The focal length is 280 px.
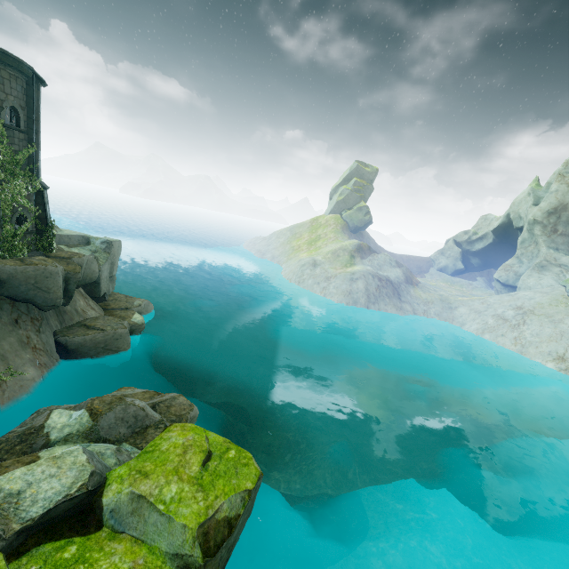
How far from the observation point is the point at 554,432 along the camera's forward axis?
1038 inches

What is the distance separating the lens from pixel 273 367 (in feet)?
105

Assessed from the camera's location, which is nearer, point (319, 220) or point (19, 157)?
point (19, 157)

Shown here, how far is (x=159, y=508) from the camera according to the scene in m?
6.78

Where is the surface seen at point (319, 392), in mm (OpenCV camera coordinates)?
(3632, 11171, 29422)

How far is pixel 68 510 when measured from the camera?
6.71 metres

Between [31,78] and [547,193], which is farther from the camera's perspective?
[547,193]

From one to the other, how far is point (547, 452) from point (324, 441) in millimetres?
15575

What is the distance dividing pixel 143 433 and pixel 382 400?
24.3m

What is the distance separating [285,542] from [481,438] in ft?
75.2

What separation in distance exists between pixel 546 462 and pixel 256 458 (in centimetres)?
1968

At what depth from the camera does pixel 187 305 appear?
129 ft

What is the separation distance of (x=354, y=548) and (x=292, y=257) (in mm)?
50329

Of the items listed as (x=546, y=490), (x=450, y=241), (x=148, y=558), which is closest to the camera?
(x=148, y=558)

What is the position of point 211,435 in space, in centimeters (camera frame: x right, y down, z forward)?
(-241, 495, 934)

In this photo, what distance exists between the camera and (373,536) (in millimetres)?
11711

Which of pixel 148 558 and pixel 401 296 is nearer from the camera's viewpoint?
pixel 148 558

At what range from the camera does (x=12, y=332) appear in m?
14.1

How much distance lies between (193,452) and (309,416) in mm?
18923

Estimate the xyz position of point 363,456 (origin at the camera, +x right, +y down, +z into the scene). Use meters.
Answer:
(5.58, 12.21, 20.19)

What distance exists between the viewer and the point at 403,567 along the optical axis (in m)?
9.93

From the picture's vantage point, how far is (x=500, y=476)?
59.1 ft

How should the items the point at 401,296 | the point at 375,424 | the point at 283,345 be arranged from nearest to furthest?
the point at 375,424, the point at 283,345, the point at 401,296
